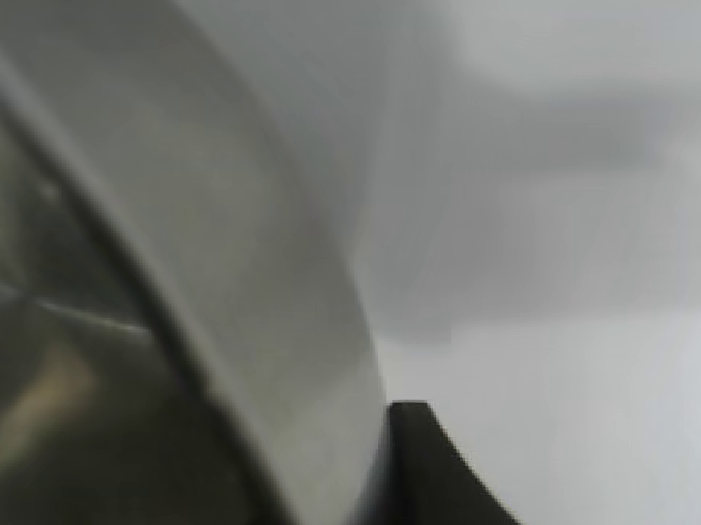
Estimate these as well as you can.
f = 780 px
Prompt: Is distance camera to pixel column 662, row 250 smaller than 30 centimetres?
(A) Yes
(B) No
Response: A

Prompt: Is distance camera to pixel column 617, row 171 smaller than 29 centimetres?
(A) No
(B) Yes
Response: B

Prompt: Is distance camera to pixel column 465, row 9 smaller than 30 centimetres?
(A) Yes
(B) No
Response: A

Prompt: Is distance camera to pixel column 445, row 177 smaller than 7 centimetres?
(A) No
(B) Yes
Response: A

